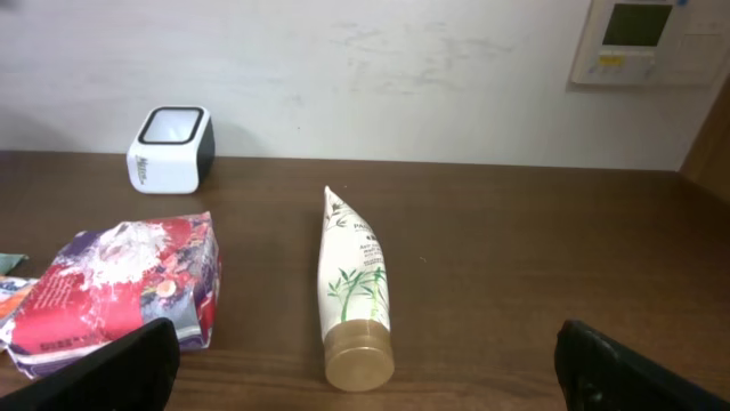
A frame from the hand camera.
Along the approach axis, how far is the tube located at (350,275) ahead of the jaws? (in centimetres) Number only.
17.3
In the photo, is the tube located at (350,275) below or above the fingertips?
above
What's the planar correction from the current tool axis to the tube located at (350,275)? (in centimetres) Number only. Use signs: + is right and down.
-1.0, 10.3
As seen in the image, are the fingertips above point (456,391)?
yes
